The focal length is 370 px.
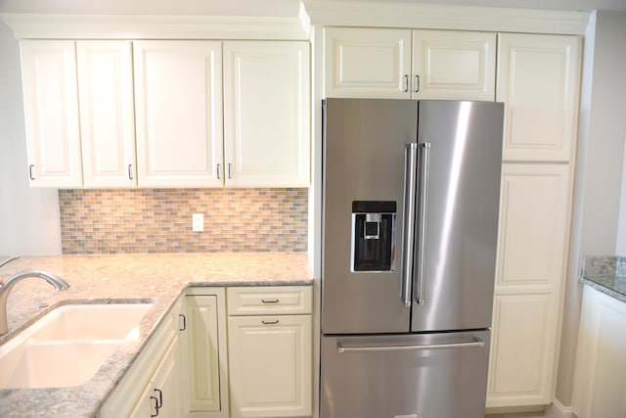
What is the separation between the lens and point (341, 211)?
1.85 m

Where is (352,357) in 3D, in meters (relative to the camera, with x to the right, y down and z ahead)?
(0.20, 0.77, 1.92)

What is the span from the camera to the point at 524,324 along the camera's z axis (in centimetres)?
215

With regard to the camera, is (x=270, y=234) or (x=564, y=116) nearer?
(x=564, y=116)

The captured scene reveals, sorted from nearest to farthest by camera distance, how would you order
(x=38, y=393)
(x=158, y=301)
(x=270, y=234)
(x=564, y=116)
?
(x=38, y=393) < (x=158, y=301) < (x=564, y=116) < (x=270, y=234)

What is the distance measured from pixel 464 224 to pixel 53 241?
2568 millimetres

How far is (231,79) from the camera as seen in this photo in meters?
2.13

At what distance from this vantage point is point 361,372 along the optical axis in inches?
76.1

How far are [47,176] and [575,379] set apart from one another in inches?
129

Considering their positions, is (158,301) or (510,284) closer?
(158,301)

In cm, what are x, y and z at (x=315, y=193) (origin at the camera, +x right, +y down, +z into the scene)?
(1, -8, 198)

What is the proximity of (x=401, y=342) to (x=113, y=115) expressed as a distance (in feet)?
6.68

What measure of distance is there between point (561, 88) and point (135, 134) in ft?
7.88

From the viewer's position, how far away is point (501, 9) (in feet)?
6.32

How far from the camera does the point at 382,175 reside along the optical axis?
6.04 ft

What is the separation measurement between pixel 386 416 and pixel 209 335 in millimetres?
1027

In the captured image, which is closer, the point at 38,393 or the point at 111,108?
the point at 38,393

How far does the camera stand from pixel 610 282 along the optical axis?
6.56ft

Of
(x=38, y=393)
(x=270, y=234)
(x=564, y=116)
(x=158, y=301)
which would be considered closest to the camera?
(x=38, y=393)

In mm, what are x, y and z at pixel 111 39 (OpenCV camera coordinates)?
(-1136, -952, 2102)

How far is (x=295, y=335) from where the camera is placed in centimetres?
202

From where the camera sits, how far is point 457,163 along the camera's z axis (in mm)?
1868

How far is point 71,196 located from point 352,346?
6.67 ft
